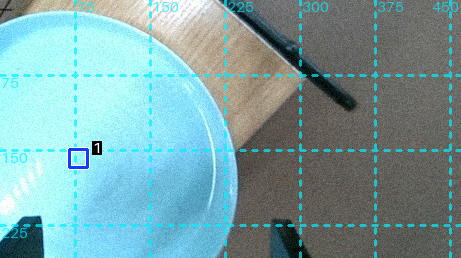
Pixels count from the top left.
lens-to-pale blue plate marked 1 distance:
234 mm
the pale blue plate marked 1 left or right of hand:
Left
